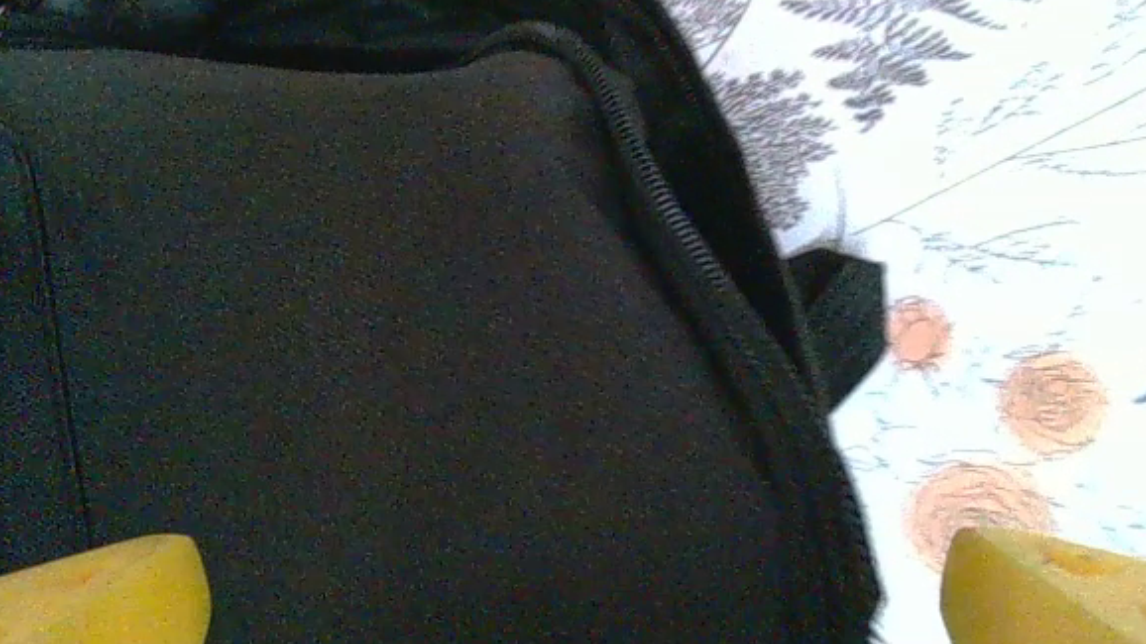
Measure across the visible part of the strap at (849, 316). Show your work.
Physical span ≈ 3.6 cm
Endpoints: (830, 251), (866, 373)
Apparent span = sqrt((866 - 830)^2 + (373 - 251)^2) = 127 px
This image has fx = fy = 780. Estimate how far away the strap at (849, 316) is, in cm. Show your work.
Depth = focal length * physical span / apparent span = 780 * 3.6 / 127 = 22.1 cm
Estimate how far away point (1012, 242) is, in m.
0.221
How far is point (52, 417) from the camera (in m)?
0.160
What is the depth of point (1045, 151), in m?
0.224
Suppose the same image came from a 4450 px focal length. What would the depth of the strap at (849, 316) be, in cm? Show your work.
Depth = focal length * physical span / apparent span = 4450 * 3.6 / 127 = 126.1 cm
